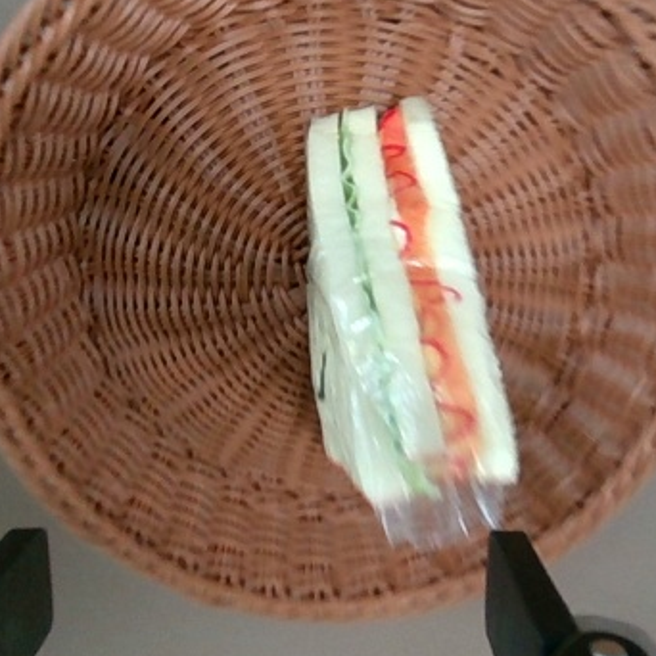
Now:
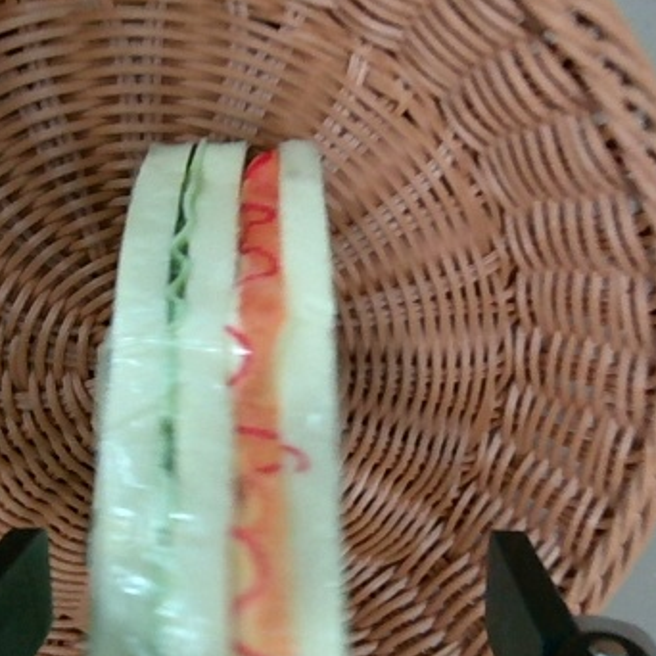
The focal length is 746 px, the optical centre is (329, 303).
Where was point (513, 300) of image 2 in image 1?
[590, 198]
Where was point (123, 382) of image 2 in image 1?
[331, 264]
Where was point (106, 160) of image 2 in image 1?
[290, 131]
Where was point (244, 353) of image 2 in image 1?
[406, 234]
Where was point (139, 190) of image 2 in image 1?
[310, 149]
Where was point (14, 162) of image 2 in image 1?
[229, 140]
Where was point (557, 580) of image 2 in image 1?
[651, 403]
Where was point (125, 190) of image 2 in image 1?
[302, 151]
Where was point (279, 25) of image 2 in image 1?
[398, 21]
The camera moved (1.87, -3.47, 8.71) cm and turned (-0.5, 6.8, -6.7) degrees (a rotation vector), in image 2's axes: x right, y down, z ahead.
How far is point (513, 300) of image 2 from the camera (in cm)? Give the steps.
Same point in image 1: (590, 198)
Lens distortion: small
Corrected for the turn = (590, 198) rotated by (0.5, -6.8, 6.7) degrees = (505, 220)
Disparity in y = 220 - 300 = -80 px
Pixels from centre = 220 - 303 = -83 px
Depth = (focal length · move down - pixels from centre · move ahead) / disparity = (746 · (-3.47) - (-83) · 8.71) / (-80) = (-2588.62 - (-722.93)) / (-80) = -1865.69 / (-80) = 23.3 cm
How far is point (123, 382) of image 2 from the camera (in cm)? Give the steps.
Same point in image 1: (331, 264)
Lens distortion: small
Corrected for the turn = (331, 264) rotated by (0.5, -6.8, 6.7) degrees = (247, 253)
Disparity in y = 253 - 382 = -129 px
Pixels from centre = 253 - 303 = -50 px
Depth = (focal length · move down - pixels from centre · move ahead) / disparity = (746 · (-3.47) - (-50) · 8.71) / (-129) = (-2588.62 - (-435.5)) / (-129) = -2153.12 / (-129) = 16.7 cm
